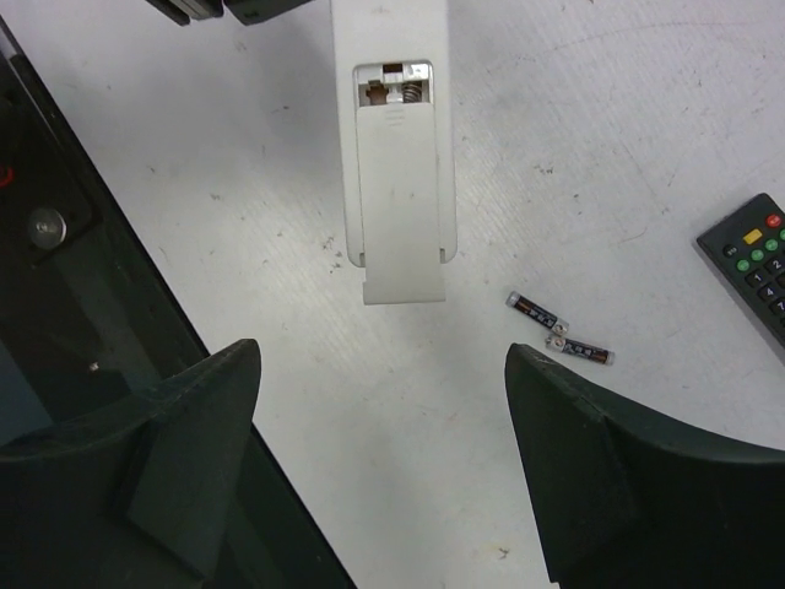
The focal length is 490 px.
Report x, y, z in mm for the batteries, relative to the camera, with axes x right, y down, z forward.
(96, 13, 313)
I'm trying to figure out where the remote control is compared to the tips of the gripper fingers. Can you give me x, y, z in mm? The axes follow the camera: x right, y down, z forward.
(3, -62, -4)
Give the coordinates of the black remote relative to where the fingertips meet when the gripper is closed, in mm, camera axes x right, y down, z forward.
(223, -36, 139)
